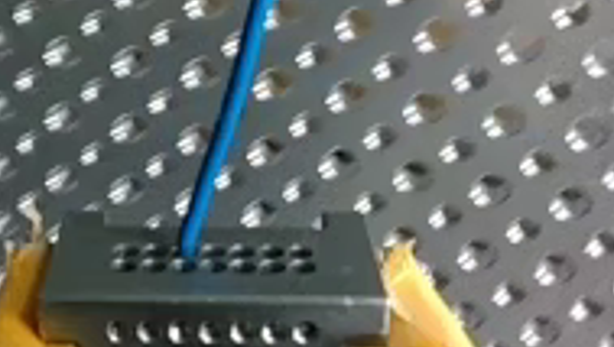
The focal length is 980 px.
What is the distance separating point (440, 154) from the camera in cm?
26.4

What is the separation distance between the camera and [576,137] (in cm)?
25.8

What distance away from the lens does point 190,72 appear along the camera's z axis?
266 millimetres

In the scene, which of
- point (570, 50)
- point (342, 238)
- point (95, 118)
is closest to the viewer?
point (342, 238)

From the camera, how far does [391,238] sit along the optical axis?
278mm

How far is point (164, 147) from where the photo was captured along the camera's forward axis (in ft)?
0.902

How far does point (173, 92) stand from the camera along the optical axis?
0.877 feet

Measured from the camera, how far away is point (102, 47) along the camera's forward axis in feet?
0.868

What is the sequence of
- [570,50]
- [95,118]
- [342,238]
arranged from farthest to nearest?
[95,118] → [570,50] → [342,238]

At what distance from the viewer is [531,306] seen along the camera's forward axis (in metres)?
0.279

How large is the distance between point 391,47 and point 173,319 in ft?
0.491

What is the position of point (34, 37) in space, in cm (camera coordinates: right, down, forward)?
(-7.6, -3.8, 26.6)

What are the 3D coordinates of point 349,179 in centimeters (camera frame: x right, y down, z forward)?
(1.1, 0.2, 27.1)

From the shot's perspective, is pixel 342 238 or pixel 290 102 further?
pixel 290 102

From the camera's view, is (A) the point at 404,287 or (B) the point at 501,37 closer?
(A) the point at 404,287

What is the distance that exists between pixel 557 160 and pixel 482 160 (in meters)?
0.018

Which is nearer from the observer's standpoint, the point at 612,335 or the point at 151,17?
the point at 151,17

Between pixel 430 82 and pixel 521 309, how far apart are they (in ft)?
0.232

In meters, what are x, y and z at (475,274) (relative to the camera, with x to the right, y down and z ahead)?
(0.046, 0.028, 0.277)

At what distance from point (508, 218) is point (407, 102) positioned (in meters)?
0.042

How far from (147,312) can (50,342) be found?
0.013 metres

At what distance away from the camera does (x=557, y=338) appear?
0.282 metres

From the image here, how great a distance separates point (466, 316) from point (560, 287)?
27 millimetres
